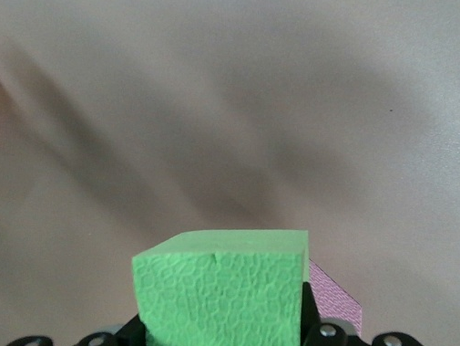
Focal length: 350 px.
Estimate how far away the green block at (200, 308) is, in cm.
11.9
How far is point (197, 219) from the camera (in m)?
0.30
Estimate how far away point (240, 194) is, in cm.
28.6
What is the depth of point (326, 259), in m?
0.27
